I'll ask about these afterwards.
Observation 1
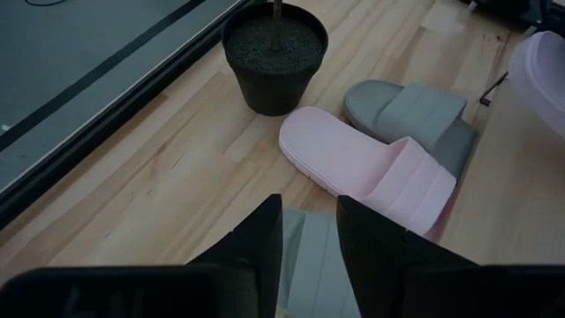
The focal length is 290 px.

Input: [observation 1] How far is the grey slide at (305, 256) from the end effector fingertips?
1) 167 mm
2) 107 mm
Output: 1
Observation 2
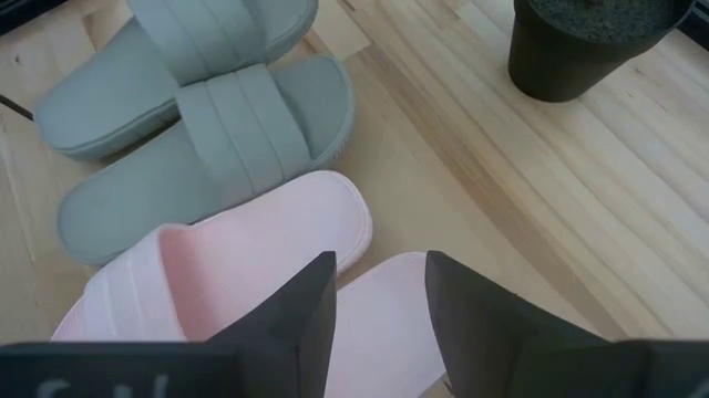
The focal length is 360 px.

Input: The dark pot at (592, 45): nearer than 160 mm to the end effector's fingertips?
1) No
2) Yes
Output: 1
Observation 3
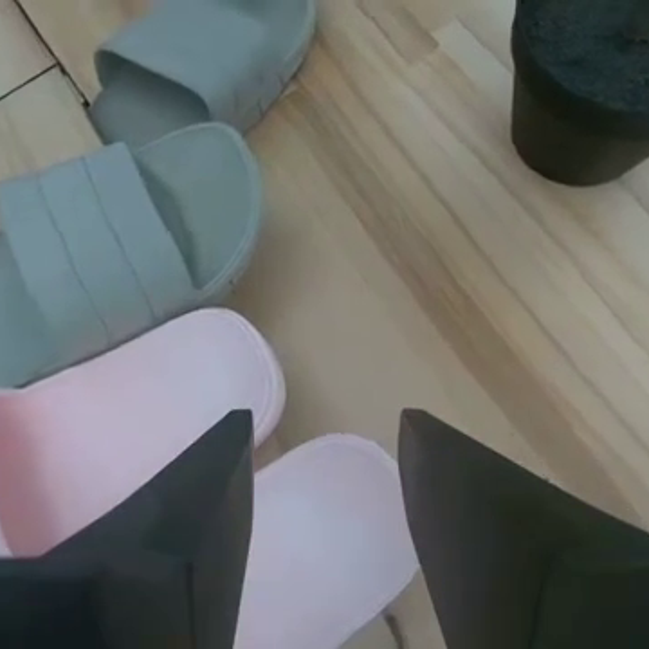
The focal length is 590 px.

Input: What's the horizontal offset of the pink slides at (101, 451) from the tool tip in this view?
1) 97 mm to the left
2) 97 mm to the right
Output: 1
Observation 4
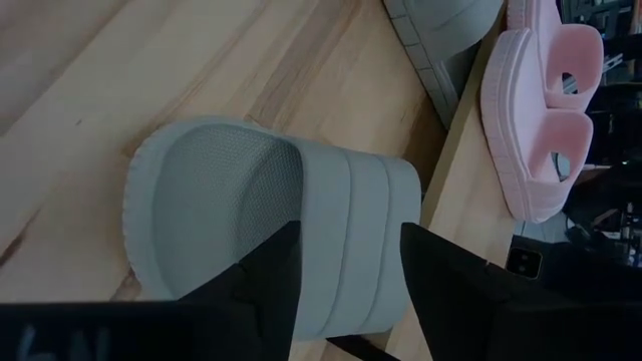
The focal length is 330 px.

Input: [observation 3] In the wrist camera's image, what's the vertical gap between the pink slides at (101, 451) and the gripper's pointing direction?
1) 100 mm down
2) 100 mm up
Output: 1
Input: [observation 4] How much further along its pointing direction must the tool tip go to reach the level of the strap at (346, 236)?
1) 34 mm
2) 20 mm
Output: 1
